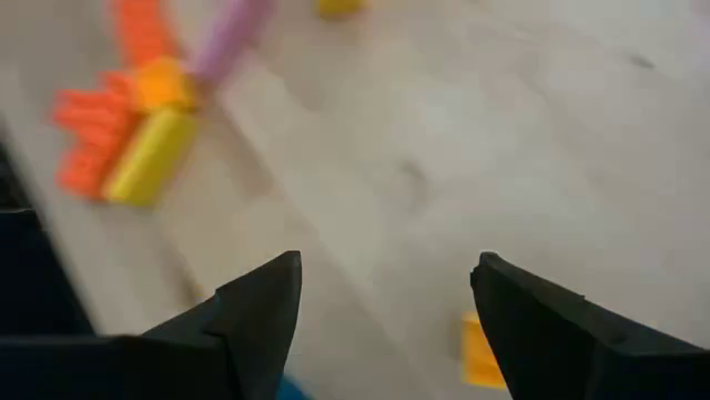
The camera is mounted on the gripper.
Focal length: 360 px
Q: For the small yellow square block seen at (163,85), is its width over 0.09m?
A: No
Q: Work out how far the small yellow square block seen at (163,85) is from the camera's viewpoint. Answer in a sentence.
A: In this image, the depth of the small yellow square block seen at (163,85) is roughly 245mm.
